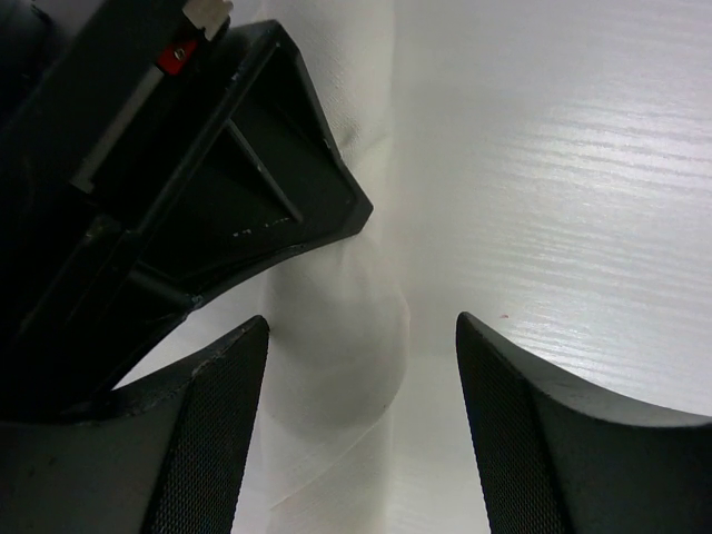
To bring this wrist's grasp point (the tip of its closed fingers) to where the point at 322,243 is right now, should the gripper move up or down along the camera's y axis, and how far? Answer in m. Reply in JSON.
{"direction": "up", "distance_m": 0.027}

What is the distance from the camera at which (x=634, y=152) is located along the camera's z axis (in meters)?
0.16

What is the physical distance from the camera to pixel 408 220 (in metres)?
0.18

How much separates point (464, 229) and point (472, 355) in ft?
0.22

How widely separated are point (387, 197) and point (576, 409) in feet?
0.41

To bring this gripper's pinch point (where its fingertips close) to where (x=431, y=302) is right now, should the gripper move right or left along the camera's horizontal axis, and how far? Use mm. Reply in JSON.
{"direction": "right", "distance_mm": 31}

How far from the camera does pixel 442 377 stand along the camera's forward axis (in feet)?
0.62

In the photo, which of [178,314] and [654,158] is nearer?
[178,314]

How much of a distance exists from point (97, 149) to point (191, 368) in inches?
1.92

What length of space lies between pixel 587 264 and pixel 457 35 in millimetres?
102

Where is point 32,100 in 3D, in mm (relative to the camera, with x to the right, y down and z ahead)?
(-49, -25, 64)

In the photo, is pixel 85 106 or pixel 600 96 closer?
pixel 85 106

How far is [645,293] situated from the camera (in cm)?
16.8

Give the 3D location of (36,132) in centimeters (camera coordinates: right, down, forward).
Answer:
(-5.0, -2.1, 6.5)

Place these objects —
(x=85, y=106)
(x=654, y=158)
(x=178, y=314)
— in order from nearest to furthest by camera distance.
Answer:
(x=85, y=106), (x=178, y=314), (x=654, y=158)

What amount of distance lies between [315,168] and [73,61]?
0.07 metres

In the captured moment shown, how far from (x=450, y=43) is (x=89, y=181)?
0.14 m

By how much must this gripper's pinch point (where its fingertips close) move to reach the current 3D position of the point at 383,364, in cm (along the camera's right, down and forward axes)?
(1.1, 2.3, 4.1)

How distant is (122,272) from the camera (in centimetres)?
8.1

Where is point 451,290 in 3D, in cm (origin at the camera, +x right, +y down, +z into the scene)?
(3.7, 0.9, 18.2)

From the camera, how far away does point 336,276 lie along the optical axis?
18.5 cm

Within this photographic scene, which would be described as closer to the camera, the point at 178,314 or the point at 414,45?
the point at 178,314

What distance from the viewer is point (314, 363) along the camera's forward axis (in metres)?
0.19

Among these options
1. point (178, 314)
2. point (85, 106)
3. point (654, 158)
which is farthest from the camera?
point (654, 158)

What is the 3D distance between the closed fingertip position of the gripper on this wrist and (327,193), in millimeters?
45

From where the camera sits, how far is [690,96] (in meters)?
0.16

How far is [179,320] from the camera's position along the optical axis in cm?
9.7
